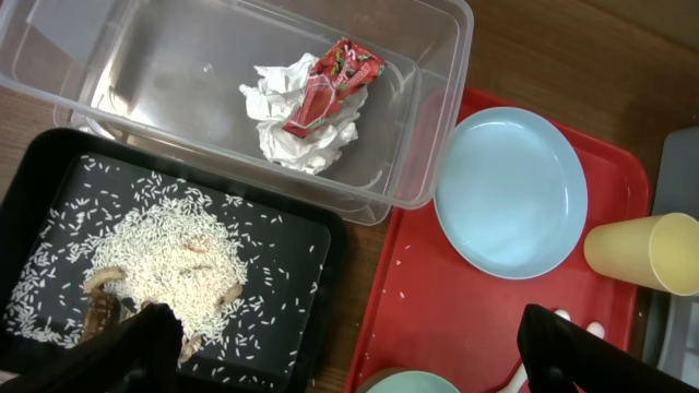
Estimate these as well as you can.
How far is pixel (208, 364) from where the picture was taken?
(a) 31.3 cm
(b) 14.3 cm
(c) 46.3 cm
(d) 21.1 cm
a
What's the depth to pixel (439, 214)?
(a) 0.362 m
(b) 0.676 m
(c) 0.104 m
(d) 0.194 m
a
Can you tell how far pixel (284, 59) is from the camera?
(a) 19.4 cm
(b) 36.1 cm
b
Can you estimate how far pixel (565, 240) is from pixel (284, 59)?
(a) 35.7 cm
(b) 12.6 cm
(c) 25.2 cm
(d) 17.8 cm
a
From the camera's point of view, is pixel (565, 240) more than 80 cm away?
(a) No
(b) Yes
a
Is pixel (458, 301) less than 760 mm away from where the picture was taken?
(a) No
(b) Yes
b
